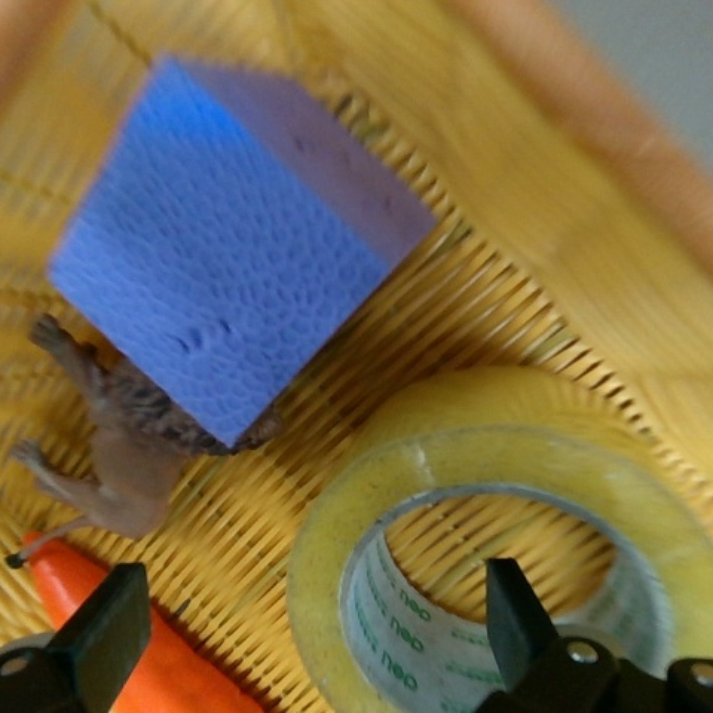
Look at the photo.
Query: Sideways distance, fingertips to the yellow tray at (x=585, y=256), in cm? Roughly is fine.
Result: 6 centimeters right
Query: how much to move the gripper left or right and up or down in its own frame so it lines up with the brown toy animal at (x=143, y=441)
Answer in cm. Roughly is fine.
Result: 5 centimeters left / 3 centimeters up
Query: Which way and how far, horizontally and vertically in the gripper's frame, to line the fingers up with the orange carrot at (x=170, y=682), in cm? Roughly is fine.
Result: 6 centimeters left / 6 centimeters down
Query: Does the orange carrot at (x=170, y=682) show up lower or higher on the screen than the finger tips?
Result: lower
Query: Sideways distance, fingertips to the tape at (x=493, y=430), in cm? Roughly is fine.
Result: 4 centimeters right
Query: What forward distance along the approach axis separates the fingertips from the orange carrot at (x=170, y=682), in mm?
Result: approx. 38 millimeters
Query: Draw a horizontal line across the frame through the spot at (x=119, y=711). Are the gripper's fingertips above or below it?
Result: above
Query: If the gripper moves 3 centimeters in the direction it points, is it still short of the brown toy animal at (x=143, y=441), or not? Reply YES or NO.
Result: NO
